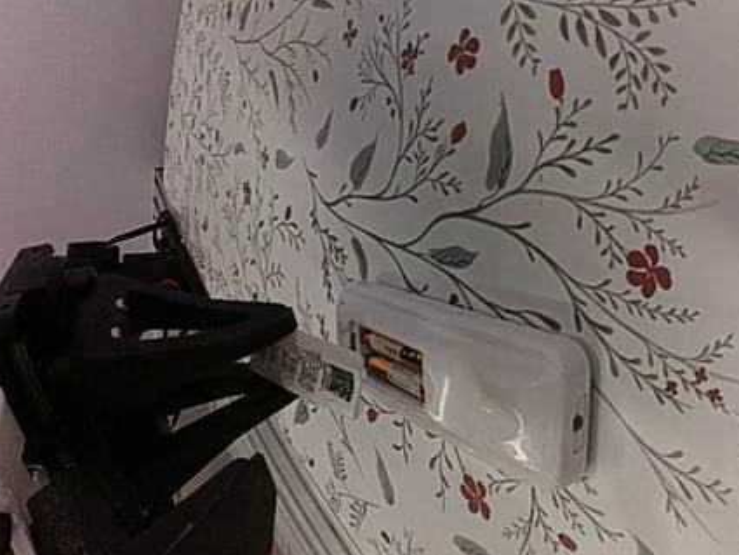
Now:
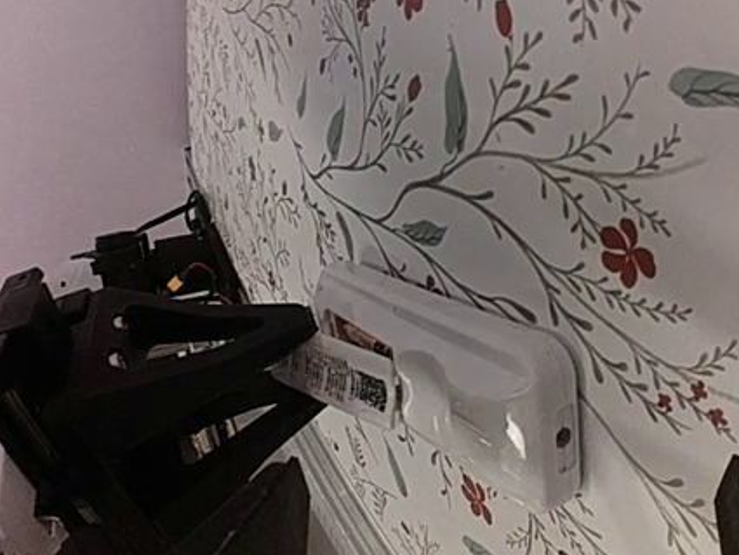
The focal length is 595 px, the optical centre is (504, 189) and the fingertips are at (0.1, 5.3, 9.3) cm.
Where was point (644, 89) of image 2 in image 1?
[673, 149]
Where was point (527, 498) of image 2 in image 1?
[542, 475]
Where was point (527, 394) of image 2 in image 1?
[552, 383]
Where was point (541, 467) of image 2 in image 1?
[559, 445]
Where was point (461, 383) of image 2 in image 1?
[498, 377]
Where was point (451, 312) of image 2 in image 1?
[481, 321]
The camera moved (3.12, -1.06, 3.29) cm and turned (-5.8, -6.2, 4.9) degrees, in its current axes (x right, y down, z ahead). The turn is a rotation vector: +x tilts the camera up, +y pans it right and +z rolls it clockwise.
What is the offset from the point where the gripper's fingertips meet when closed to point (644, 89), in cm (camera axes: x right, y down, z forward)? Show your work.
Match in image 1: (673, 149)
Lens distortion: small
Without the rotation = (673, 149) rotated by (5.8, 6.2, -4.9) degrees = (741, 67)
Shift in x = 741 - 644 = 97 px
Pixels from centre = 741 - 504 = 237 px
Depth = (focal length * move right - pixels from centre * move ahead) / shift = (595 * 3.12 - 237 * 3.29) / 97 = (1856.4 - 779.73) / 97 = 1076.67 / 97 = 11.1 cm
Right of the camera = (x - centre x) * depth / focal length = (644 - 504) * 11.1 / 595 = 2.6 cm
Down from the camera = (y - centre y) * depth / focal length = (89 - 189) * 11.1 / 595 = -1.9 cm
Offset = (right, down, depth) - fingertips = (2.6, -1.9, 11.1) - (0.1, 5.3, 9.3) = (2.5, -7.2, 1.8) cm
Between the fingers? no
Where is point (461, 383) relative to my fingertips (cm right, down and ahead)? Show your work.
Match in image 1: (498, 377)
Lens distortion: small
Without the rotation = (498, 377) rotated by (5.8, 6.2, -4.9) degrees = (575, 311)
Shift in x = 575 - 461 = 114 px
Pixels from centre = 575 - 504 = 71 px
Depth = (focal length * move right - pixels from centre * move ahead) / shift = (595 * 3.12 - 71 * 3.29) / 114 = (1856.4 - 233.59) / 114 = 1622.81 / 114 = 14.2 cm
Right of the camera: about -1.1 cm
Down from the camera: about 4.8 cm
Offset = (right, down, depth) - fingertips = (-1.1, 4.8, 14.2) - (0.1, 5.3, 9.3) = (-1.2, -0.5, 4.9) cm
Between the fingers? no
